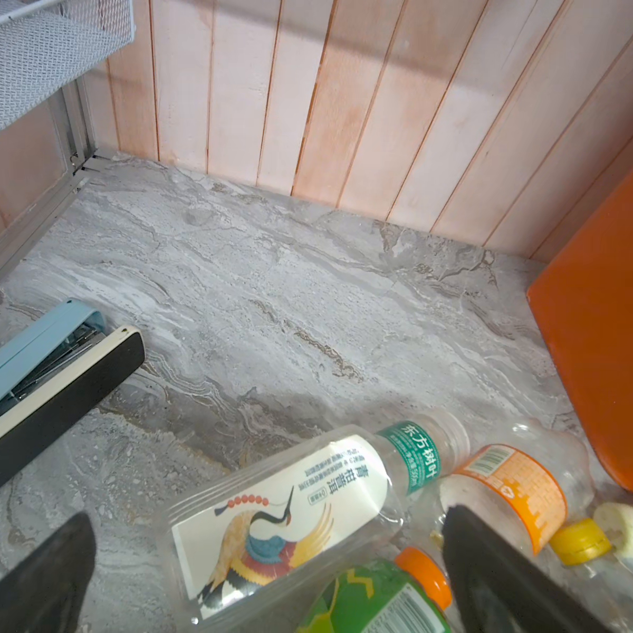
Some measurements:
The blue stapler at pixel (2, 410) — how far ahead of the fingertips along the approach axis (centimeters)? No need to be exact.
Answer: 11 centimeters.
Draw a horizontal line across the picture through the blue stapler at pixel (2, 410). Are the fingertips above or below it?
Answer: In the picture, the fingertips are below the blue stapler at pixel (2, 410).
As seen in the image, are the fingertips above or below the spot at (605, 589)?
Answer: In the image, the fingertips are above the spot at (605, 589).
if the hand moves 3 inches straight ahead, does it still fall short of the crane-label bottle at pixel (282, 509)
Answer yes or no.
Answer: No.
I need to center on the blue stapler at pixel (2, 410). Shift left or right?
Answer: Left.
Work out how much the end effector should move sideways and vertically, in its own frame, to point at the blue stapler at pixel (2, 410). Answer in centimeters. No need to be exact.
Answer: Go 16 centimeters left and 5 centimeters down.
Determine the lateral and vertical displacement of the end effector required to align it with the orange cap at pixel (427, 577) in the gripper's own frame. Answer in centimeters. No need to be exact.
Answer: Move the gripper 9 centimeters right and 11 centimeters down.
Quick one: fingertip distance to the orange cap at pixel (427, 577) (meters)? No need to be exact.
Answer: 0.14 meters.
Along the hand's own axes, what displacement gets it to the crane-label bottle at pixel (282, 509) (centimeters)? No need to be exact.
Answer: Right: 1 centimeter, down: 7 centimeters, forward: 6 centimeters.
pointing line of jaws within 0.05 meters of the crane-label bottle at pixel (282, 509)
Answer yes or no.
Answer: No.
